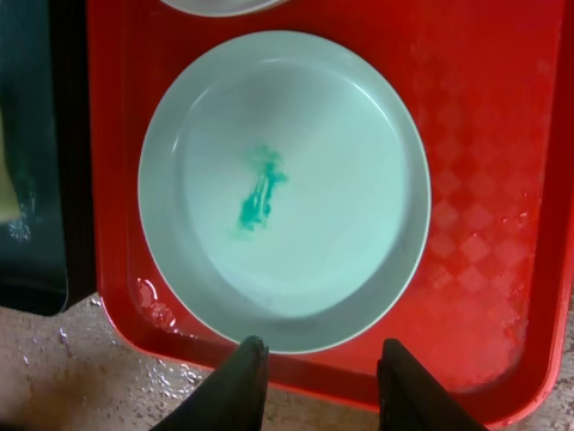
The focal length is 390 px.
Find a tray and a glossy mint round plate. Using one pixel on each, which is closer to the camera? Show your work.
Tray: at (488, 65), depth ≈ 20.0 cm
Glossy mint round plate: at (284, 172), depth ≈ 24.2 cm
Comparison: 20.0 < 24.2
Closer: tray
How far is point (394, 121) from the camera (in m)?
0.21
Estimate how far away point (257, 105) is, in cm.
24.1
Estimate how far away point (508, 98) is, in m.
0.20
